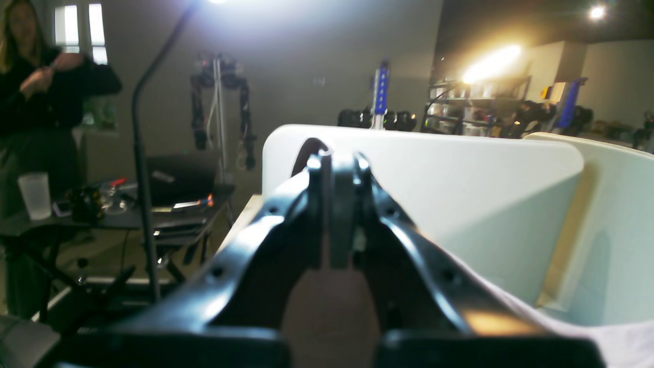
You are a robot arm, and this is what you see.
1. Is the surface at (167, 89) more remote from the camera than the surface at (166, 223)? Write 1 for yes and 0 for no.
1
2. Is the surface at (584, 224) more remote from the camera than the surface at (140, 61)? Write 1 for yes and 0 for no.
0
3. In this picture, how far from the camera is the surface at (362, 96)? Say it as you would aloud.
two hundred fifty-two centimetres
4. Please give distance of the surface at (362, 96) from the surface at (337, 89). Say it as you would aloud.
twenty-four centimetres
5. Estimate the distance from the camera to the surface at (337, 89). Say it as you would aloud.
two hundred forty-eight centimetres
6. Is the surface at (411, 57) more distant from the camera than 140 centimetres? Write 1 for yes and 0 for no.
1
